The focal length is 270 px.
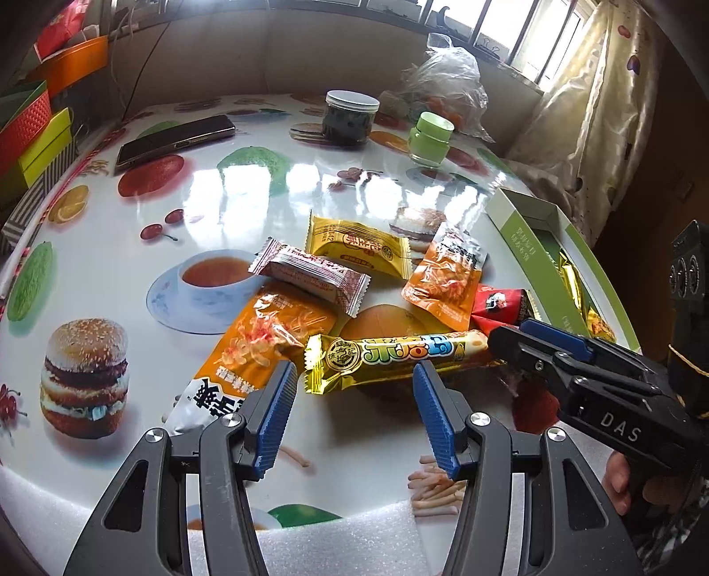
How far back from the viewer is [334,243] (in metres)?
0.179

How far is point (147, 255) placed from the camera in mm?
161

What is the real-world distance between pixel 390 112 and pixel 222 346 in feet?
1.648

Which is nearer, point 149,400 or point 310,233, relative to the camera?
point 149,400

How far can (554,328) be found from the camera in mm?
151

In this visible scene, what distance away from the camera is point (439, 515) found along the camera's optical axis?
0.112 metres

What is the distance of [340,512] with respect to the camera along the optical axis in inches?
4.24

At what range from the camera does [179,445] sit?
65 mm

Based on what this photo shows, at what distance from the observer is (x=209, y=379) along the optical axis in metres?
0.126

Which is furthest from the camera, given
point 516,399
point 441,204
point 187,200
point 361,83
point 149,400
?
point 361,83

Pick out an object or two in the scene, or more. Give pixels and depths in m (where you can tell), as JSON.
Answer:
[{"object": "glossy printed table", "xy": [111, 248]}, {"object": "green jar", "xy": [430, 138], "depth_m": 0.295}, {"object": "long gold bar", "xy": [390, 355], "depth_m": 0.137}, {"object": "phone", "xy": [173, 142], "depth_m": 0.236}, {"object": "curtain", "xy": [576, 133]}, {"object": "orange pouch", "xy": [266, 341], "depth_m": 0.142}]

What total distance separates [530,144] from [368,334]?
0.806 meters

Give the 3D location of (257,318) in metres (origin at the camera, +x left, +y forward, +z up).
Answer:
(0.055, 0.151, -0.012)

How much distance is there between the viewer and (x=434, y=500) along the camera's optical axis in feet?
0.386

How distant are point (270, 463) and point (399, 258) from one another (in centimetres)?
16.5

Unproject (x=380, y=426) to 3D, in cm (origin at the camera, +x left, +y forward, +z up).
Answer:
(-1.6, 13.9, -7.2)

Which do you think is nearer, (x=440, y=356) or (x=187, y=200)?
(x=440, y=356)

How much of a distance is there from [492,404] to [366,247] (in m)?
0.141
